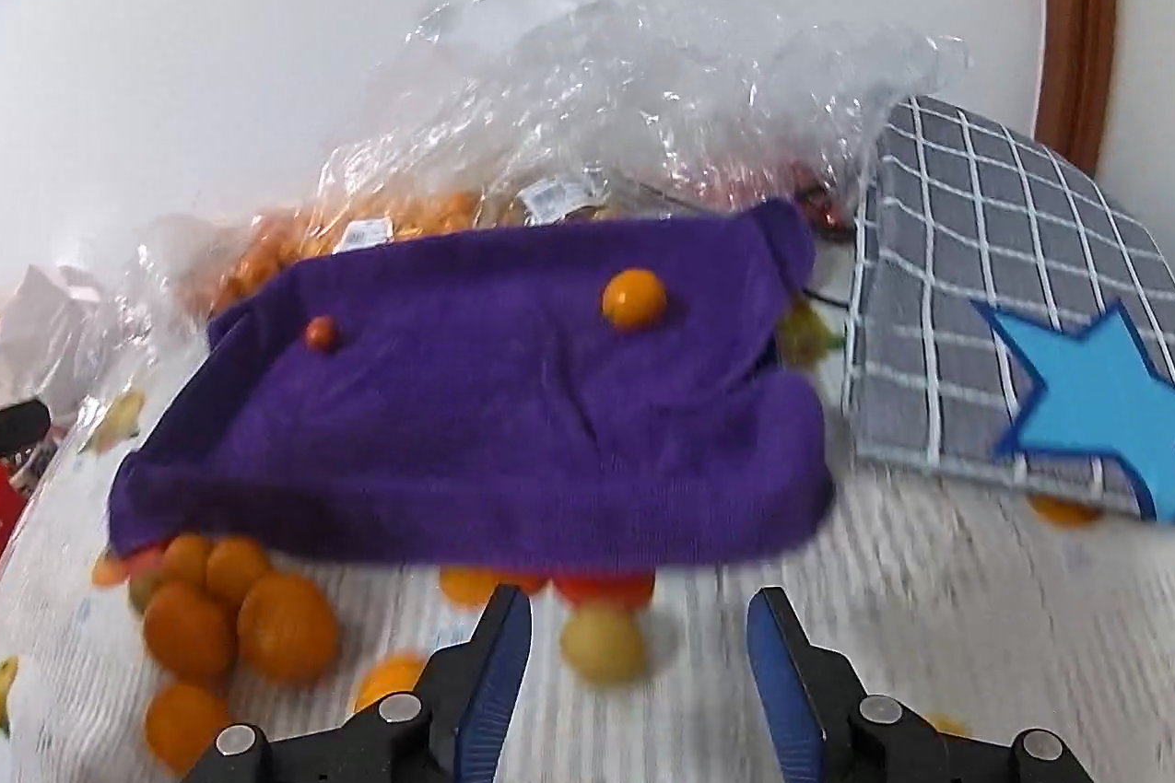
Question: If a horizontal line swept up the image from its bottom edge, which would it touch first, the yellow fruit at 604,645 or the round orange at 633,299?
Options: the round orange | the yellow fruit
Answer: the yellow fruit

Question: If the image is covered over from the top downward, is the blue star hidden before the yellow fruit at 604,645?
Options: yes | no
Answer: yes

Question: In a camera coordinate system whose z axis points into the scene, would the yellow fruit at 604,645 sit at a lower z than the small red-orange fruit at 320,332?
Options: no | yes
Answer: yes

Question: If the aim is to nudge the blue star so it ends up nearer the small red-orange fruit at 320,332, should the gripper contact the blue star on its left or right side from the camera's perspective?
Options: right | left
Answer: right

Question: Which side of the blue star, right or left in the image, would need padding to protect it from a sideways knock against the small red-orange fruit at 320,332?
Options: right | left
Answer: left

